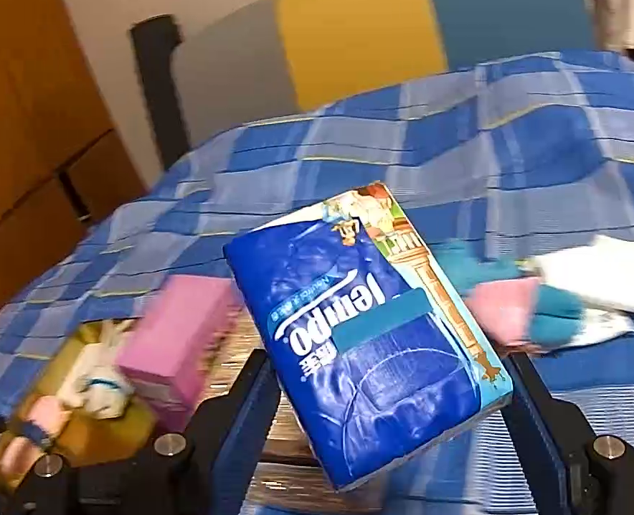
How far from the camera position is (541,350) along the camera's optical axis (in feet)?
1.037

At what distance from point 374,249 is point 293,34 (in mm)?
1046

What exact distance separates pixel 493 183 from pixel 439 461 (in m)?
0.410

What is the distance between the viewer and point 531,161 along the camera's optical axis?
1.820ft

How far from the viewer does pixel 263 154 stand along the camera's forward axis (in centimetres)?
82.9

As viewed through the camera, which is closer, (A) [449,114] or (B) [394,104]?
(A) [449,114]

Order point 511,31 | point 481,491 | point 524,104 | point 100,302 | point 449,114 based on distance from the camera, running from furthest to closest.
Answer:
1. point 511,31
2. point 449,114
3. point 100,302
4. point 524,104
5. point 481,491

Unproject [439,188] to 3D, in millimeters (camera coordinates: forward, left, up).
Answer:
(638, -182, 104)

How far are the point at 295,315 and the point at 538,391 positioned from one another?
0.060 meters

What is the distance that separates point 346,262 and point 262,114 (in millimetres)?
1075

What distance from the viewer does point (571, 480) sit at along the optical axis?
6.2 centimetres

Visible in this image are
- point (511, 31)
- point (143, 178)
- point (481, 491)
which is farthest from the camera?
point (143, 178)

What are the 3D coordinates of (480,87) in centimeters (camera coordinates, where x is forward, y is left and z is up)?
(74.6, -30.0, 32.1)

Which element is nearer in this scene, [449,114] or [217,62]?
[449,114]

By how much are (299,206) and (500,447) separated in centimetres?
52.2

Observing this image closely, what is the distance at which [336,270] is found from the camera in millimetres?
111

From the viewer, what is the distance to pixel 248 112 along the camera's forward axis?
1.122 metres

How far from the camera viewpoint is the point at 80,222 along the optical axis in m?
1.377

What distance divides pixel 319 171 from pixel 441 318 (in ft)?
2.164

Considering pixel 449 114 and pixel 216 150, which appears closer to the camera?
pixel 449 114

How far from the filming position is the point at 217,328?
1.053 ft

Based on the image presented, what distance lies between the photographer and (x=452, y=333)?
0.342ft

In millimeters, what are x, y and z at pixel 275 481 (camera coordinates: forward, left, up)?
(252, 31, -140)
